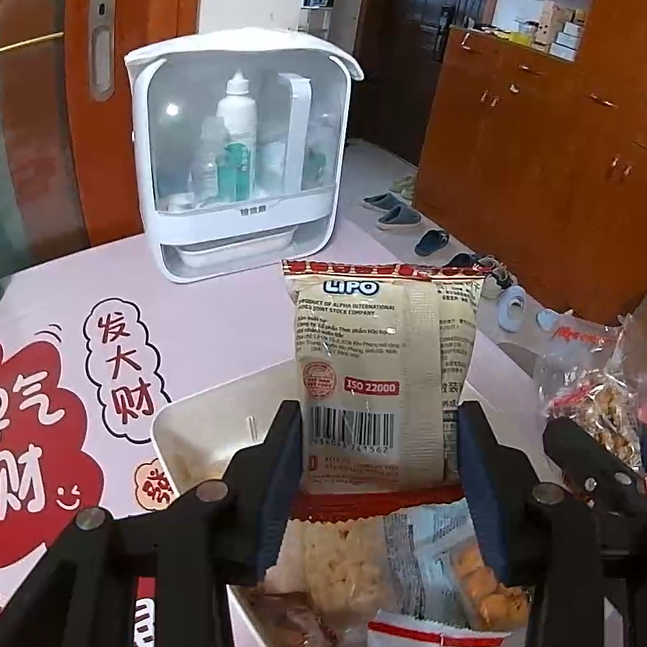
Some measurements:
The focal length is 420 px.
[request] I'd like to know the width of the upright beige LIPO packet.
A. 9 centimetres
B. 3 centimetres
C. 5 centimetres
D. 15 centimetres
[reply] C.
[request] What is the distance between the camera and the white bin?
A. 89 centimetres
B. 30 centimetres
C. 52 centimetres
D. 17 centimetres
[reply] B.
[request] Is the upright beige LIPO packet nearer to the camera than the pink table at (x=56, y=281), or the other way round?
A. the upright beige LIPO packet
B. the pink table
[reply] A.
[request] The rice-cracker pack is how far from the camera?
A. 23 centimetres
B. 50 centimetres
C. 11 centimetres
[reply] A.
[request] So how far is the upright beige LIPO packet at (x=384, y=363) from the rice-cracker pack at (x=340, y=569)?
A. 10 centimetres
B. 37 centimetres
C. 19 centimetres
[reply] C.
